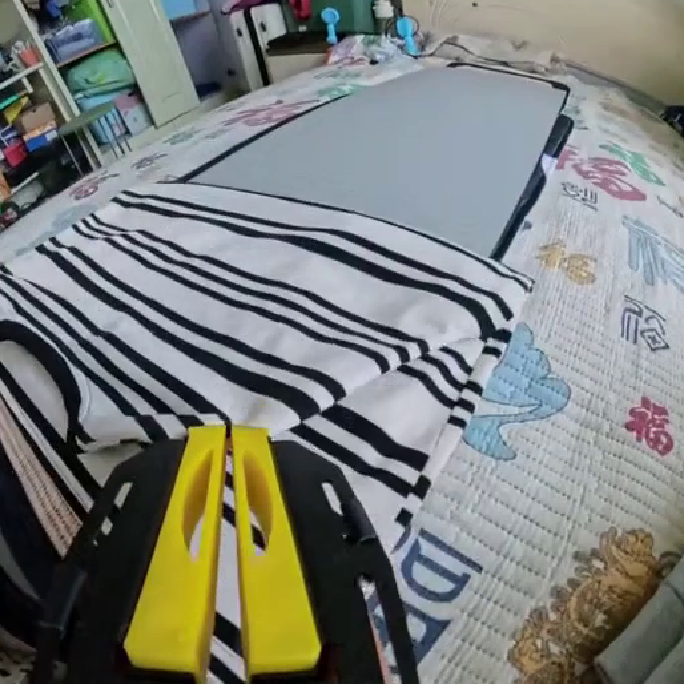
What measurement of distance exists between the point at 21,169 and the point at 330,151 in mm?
3165

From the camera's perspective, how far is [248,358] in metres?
0.358

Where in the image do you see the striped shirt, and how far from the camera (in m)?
(226, 324), 0.395 m

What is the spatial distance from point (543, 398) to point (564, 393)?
0.090 ft

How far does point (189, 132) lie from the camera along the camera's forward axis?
41.69 inches

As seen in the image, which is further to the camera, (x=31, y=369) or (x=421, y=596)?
(x=31, y=369)

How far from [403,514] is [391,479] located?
28 mm

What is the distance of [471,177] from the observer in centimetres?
58.8

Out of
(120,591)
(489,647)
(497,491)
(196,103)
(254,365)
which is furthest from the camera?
(196,103)

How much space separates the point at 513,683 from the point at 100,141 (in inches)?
144.86

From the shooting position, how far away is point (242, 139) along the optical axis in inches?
34.39

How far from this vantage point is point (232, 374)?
1.133 ft

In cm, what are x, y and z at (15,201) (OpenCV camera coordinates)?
(-263.6, -144.5, 240.0)

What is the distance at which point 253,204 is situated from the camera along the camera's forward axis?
56.5 cm

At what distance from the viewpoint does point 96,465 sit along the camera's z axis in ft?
0.925

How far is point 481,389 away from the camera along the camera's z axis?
1.133 ft

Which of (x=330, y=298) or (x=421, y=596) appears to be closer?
(x=421, y=596)

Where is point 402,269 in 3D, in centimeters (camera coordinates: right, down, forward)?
(6.8, -8.0, 42.8)
